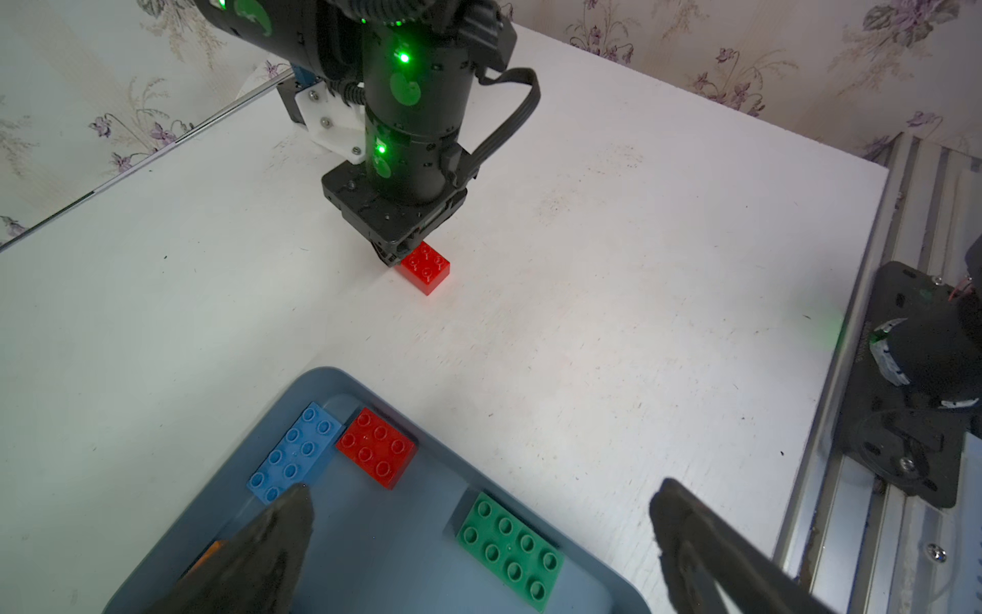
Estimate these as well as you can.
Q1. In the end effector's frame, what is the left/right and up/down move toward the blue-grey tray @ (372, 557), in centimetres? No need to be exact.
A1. left: 8 centimetres; down: 17 centimetres

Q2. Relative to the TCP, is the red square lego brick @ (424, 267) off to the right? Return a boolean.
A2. false

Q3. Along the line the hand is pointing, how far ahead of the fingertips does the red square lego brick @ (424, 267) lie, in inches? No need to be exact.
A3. ~9 inches

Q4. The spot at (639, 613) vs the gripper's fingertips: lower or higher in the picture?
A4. lower

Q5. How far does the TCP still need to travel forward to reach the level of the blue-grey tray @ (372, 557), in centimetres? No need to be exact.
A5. ~7 centimetres

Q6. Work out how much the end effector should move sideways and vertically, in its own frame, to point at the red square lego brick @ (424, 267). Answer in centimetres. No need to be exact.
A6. left: 6 centimetres; down: 3 centimetres

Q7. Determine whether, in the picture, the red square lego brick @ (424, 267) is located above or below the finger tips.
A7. above

